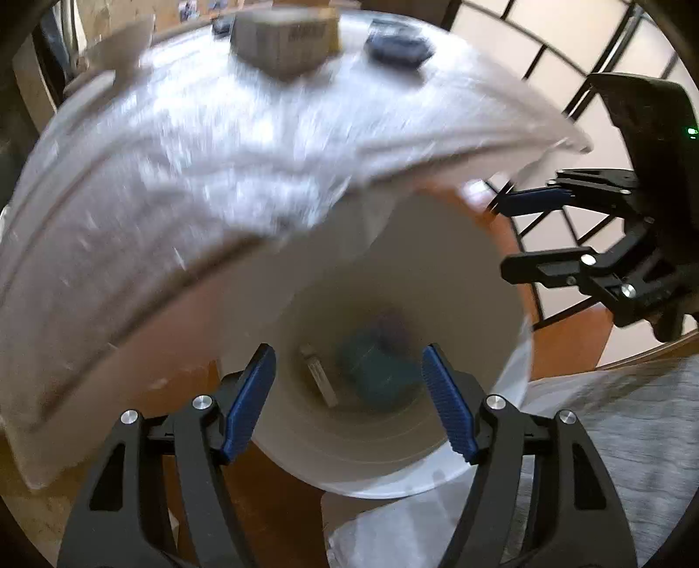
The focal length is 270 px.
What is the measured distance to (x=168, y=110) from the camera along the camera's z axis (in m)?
0.109

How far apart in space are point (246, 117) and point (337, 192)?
7.0 cm

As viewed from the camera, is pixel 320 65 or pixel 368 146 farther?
pixel 320 65

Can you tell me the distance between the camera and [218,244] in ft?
0.266

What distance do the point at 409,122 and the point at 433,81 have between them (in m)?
0.092

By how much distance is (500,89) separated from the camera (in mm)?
199

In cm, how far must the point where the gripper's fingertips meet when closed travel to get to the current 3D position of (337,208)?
7.2

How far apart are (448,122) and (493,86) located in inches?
6.52

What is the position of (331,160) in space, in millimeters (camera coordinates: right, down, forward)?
(-6, -51, 102)

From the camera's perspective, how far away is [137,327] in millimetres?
70

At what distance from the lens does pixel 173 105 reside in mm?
111

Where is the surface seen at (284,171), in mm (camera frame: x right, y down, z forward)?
(-24, -44, 96)

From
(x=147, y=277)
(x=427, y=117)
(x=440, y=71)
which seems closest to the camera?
(x=147, y=277)

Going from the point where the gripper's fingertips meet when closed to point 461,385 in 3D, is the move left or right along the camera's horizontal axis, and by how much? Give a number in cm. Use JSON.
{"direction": "right", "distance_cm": 3.9}

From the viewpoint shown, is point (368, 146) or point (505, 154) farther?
point (505, 154)

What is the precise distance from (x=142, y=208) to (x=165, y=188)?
13 mm

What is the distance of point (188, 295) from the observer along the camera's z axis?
0.257ft

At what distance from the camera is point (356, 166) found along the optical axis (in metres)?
0.103

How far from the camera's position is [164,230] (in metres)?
0.079

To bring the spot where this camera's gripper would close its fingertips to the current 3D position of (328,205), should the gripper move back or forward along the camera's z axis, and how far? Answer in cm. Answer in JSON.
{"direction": "back", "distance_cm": 3.7}

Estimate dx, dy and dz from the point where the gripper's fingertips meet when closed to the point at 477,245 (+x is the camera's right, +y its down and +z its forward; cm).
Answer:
(12.4, -7.3, 10.0)

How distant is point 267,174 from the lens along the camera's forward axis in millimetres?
94

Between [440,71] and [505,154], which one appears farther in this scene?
[440,71]

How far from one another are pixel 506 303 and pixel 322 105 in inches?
8.65

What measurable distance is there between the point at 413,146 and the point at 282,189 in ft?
0.225

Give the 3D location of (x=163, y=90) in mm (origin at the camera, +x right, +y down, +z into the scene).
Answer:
(-132, -141, 120)

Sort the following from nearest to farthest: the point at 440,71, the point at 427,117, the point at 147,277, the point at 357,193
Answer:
the point at 147,277 → the point at 357,193 → the point at 427,117 → the point at 440,71
